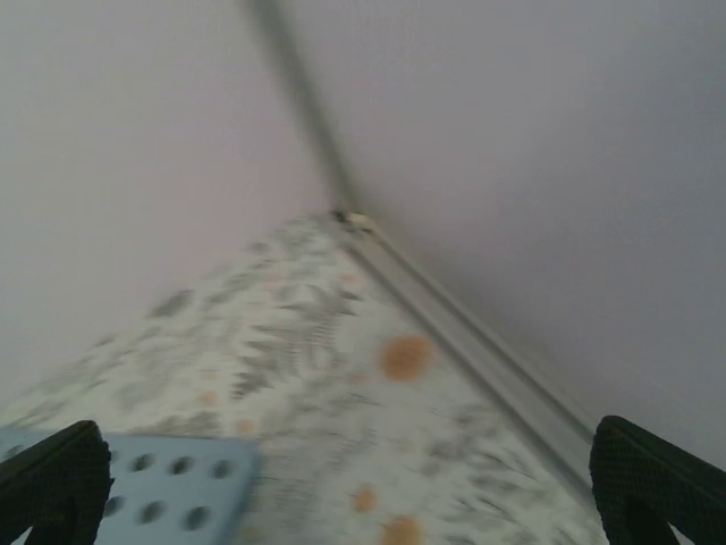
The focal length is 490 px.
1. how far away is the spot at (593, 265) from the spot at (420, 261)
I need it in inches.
About 9 in apart.
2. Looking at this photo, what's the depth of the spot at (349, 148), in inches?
19 in, roughly.
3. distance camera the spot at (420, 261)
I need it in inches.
19 in from the camera.
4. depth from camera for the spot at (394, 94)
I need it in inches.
The spot at (394, 94) sits about 13 in away.
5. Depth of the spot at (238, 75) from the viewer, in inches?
About 19 in.
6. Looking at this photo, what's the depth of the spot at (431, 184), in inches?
That's 14 in.
